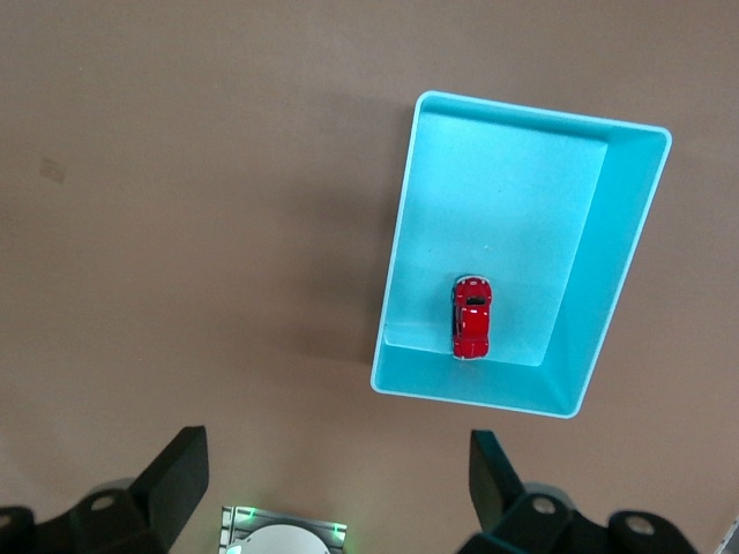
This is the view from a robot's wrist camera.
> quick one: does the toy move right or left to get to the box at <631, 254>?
right
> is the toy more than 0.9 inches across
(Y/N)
Y
